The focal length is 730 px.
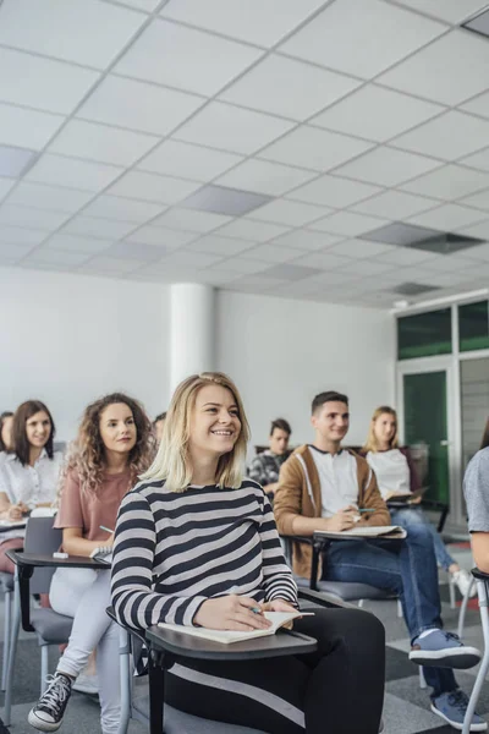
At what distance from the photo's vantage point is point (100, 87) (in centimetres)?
358

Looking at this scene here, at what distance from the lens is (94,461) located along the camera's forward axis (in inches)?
107

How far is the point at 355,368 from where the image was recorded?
30.8 feet

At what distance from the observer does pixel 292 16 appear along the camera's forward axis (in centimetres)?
297

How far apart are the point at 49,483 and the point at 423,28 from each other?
2837mm

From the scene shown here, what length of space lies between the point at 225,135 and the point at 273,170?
25.2 inches

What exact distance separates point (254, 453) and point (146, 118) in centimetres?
505

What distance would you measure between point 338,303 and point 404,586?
6.72 m

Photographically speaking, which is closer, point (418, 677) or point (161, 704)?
point (161, 704)

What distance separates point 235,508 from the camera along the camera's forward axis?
1.77 m

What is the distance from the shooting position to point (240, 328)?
8.63 meters

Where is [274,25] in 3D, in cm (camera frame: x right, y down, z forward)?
(12, -142, 303)

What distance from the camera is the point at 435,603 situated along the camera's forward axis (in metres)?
2.74

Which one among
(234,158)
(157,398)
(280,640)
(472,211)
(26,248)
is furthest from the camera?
(157,398)

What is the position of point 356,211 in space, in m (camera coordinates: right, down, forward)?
(0.85, -1.18, 5.52)

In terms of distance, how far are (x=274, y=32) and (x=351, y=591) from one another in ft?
7.62

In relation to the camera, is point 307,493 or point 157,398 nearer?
point 307,493

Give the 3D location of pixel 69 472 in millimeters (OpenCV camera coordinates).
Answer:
(-652, 393, 2713)

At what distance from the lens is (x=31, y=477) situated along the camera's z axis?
12.8 feet

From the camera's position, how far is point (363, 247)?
6.54m

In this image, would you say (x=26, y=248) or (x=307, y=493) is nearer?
(x=307, y=493)

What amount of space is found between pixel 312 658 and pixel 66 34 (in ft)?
8.88

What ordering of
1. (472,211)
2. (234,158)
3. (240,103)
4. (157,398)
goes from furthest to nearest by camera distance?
(157,398) > (472,211) > (234,158) > (240,103)
